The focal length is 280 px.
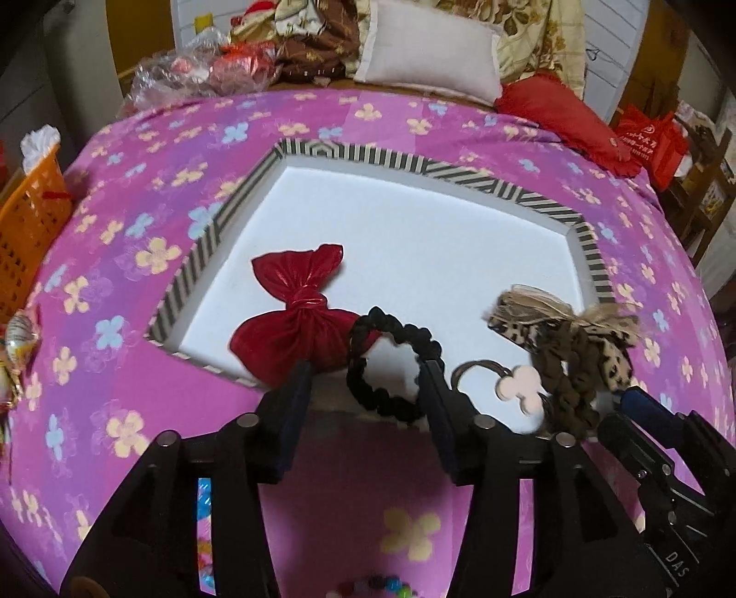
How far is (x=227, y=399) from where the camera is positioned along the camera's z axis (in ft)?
0.513

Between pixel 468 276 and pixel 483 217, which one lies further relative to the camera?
pixel 483 217

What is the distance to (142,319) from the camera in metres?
0.178

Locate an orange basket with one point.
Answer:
[28, 221]

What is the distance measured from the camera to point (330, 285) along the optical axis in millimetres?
202

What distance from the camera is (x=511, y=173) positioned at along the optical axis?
320 mm

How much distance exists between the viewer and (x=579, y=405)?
5.72 inches

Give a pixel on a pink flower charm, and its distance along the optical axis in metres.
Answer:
(522, 391), 0.163 metres

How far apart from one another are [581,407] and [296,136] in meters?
0.423

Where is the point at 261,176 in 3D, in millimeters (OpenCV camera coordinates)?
(-94, -114, 230)

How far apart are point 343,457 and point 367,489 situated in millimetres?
24

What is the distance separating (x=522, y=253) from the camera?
235 mm

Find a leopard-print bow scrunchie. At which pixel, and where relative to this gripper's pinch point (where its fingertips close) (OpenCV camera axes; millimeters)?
(575,350), offset (156, 1, 34)

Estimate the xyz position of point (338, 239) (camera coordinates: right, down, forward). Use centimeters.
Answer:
(-2.1, -4.9, 22.5)

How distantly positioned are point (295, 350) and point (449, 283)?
0.413 ft

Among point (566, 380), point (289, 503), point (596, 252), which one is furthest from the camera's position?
point (596, 252)

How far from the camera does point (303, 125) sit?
1.133 ft

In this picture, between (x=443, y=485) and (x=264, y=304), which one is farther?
(x=264, y=304)

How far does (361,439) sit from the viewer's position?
152 mm

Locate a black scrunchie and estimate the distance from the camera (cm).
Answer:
[391,364], 17.6 cm

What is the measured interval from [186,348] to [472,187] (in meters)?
0.284
